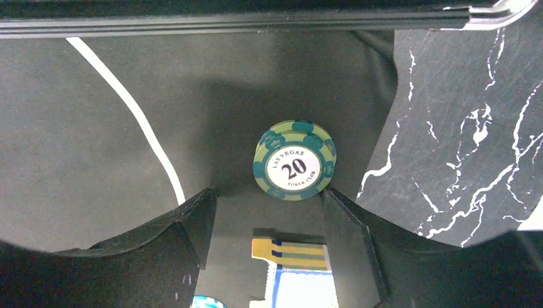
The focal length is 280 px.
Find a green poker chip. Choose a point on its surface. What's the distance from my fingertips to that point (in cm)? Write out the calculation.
Where the fingertips would meet: pixel (268, 192), depth ≈ 14.9 cm
Green poker chip: pixel (294, 156), depth ≈ 13.0 cm
Forward = object depth - fingertip depth = 13.0 - 14.9 = -1.9 cm
Right of the fingertips ≈ 1.3 cm
Down from the fingertips ≈ -1.9 cm
Total distance = √(forward² + right² + down²) = √((-1.9)² + 1.3² + (-1.9)²) = 3.0 cm
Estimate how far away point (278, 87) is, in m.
0.122
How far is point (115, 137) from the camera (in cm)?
13.8
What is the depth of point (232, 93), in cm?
12.4
